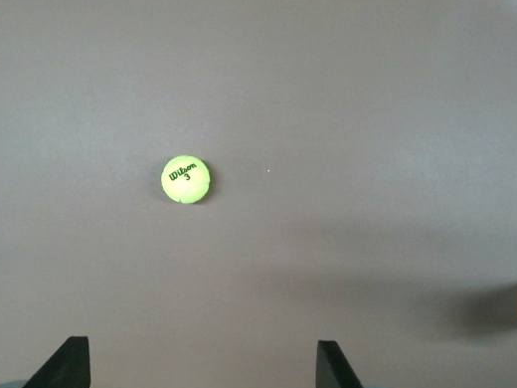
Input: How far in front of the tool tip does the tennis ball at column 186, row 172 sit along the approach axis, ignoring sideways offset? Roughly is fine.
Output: Roughly 37 cm.
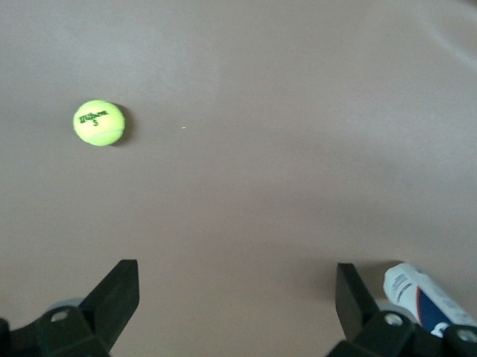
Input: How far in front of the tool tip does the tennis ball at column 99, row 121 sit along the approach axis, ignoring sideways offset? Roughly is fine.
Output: Roughly 32 cm.
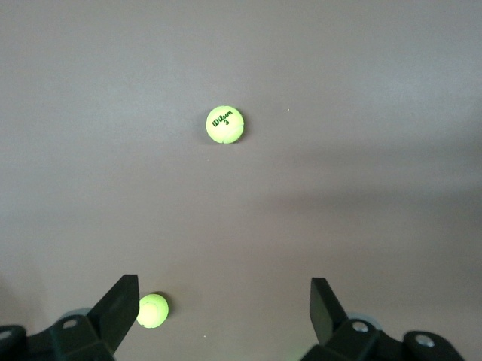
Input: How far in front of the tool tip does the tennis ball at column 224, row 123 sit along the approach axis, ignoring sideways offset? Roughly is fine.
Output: Roughly 36 cm.
